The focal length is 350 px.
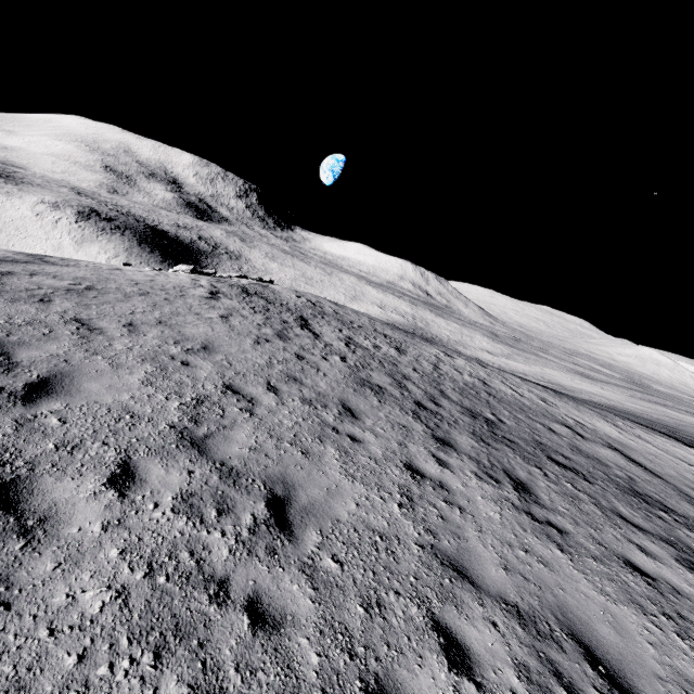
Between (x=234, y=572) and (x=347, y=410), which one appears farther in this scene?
(x=347, y=410)

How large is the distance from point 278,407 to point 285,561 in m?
3.75

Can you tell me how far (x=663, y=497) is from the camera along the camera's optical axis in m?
10.2

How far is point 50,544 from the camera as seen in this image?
3.17 m

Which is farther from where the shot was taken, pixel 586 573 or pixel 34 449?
pixel 586 573

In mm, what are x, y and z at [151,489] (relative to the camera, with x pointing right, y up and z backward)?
(-2342, -1706, -4152)

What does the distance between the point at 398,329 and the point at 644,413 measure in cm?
3997

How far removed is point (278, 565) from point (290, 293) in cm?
2312

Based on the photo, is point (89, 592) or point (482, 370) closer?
point (89, 592)

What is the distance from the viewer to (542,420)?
14.3m

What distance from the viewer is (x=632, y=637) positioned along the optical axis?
14.8 ft

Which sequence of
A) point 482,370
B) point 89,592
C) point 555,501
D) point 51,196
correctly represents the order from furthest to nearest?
1. point 51,196
2. point 482,370
3. point 555,501
4. point 89,592

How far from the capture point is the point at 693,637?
4.90m

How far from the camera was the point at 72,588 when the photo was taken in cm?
290

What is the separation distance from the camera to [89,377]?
5.98 meters

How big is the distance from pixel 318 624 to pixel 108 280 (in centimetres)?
1319

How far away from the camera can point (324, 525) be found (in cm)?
455

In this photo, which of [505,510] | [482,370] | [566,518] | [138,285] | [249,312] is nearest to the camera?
[505,510]

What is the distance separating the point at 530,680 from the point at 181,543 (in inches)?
150

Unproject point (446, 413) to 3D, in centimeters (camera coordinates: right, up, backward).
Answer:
(309, -208, -1080)

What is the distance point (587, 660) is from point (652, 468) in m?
12.4

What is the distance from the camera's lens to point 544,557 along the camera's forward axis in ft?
18.0

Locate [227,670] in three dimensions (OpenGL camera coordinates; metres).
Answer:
(-0.93, -2.52, -2.71)
